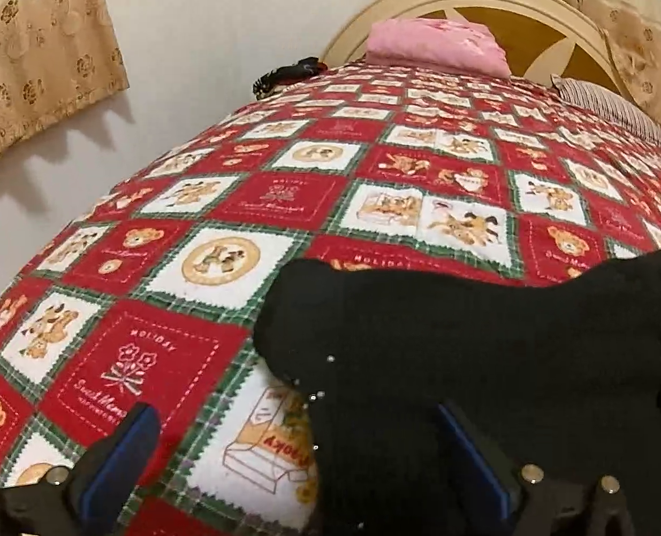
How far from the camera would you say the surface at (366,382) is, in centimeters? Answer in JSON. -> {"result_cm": 11.6}
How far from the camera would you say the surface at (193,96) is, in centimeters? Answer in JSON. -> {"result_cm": 130.6}
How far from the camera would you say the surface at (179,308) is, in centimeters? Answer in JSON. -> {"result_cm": 17.5}
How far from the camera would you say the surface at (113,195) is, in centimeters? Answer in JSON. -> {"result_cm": 35.1}
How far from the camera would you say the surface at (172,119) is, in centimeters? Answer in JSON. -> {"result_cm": 122.6}
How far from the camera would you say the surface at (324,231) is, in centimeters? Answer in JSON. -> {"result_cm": 22.9}
